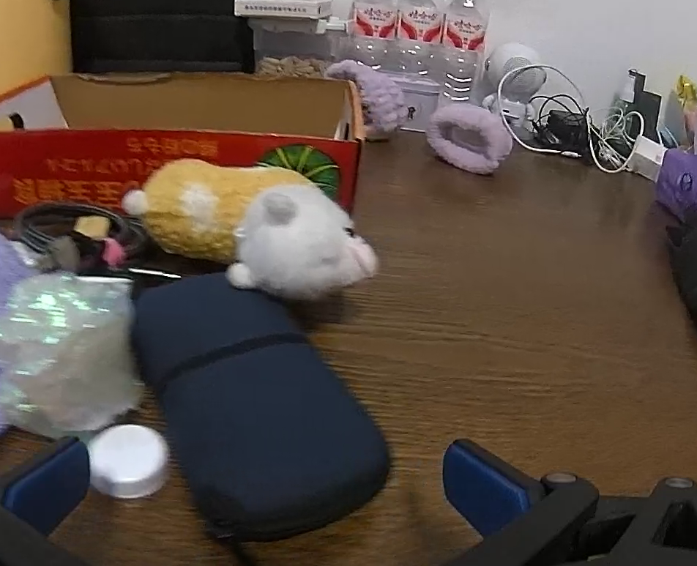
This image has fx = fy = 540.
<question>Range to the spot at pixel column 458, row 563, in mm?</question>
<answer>About 65 millimetres</answer>
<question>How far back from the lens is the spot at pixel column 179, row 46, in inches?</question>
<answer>About 24.1 inches</answer>
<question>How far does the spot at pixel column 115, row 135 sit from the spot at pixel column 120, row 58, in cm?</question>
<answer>About 40.0 centimetres</answer>
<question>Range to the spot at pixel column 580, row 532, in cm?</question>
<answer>About 8.0 centimetres</answer>
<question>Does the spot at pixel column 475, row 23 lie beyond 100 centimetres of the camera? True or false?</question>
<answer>False</answer>
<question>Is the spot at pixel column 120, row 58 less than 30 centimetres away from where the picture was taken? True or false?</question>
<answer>False</answer>
